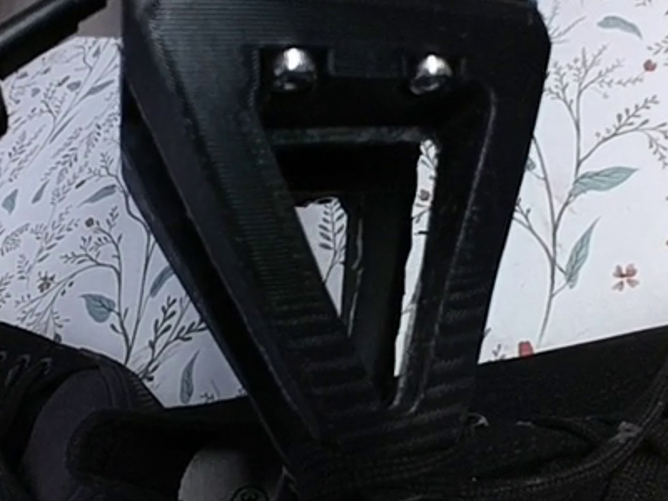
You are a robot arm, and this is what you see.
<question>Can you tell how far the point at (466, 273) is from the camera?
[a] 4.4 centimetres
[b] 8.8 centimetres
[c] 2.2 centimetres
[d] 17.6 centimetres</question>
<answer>b</answer>
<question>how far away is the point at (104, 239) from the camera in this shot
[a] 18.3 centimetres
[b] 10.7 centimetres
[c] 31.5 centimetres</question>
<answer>c</answer>
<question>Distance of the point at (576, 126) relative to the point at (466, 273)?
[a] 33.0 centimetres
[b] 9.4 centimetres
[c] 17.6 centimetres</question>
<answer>c</answer>
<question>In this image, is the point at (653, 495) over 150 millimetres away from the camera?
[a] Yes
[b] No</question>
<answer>b</answer>
